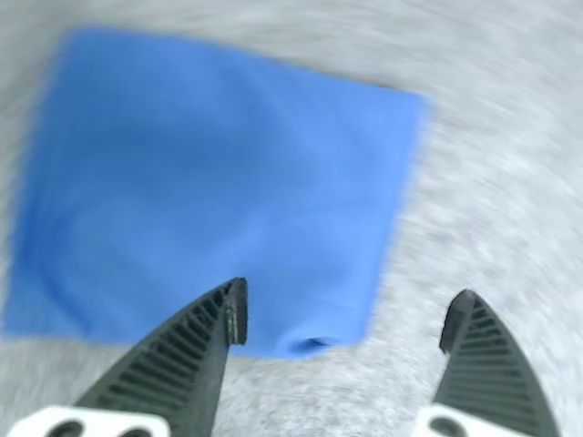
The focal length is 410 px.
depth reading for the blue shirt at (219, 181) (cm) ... 22.1
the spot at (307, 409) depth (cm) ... 23.2
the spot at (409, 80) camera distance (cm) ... 21.0
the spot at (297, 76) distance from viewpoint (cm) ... 21.3
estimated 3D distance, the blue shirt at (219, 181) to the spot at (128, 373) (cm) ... 14.3
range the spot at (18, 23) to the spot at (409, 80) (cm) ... 20.5
